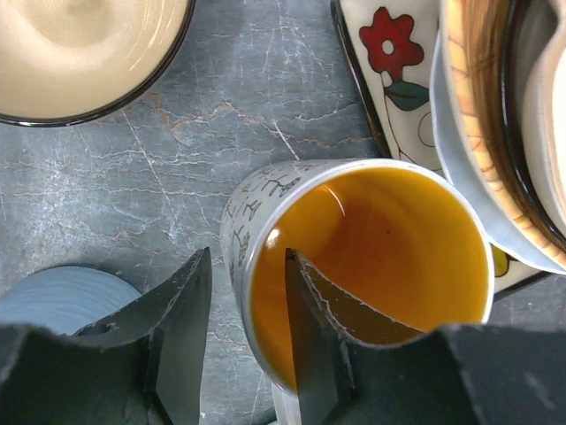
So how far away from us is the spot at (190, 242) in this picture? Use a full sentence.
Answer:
In this image, the depth of the spot at (190, 242) is roughly 22.8 cm.
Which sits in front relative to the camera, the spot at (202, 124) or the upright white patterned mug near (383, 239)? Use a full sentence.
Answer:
Checking the spot at (202, 124) against the upright white patterned mug near (383, 239), the one with less depth is the upright white patterned mug near (383, 239).
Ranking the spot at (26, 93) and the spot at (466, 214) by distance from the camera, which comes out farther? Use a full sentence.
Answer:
For the spot at (26, 93) versus the spot at (466, 214), the deeper object is the spot at (26, 93).
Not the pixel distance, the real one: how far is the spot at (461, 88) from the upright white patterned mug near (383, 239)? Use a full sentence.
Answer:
In the real scene, the spot at (461, 88) and the upright white patterned mug near (383, 239) are separated by 7.4 cm, point to point.
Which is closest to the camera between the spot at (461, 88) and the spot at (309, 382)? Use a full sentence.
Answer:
Of the spot at (309, 382) and the spot at (461, 88), the one nearer the lens is the spot at (309, 382).
